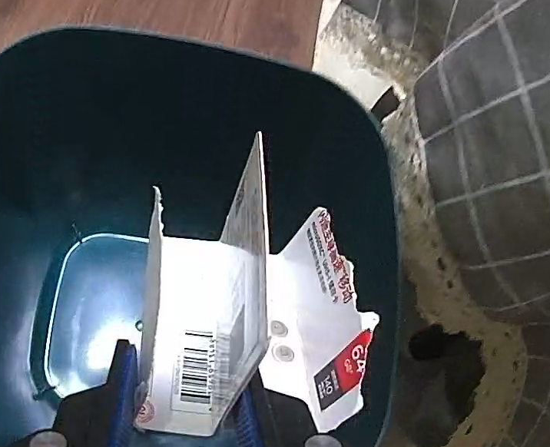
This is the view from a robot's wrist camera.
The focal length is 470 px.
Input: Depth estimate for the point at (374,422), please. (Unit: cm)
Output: 19.8
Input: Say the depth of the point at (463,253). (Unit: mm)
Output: 206
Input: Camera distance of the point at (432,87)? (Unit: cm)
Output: 20.7
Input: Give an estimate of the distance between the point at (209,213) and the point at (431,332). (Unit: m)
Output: 0.224
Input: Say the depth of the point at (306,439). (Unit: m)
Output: 0.085
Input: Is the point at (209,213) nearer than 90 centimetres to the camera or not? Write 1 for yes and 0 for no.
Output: 1
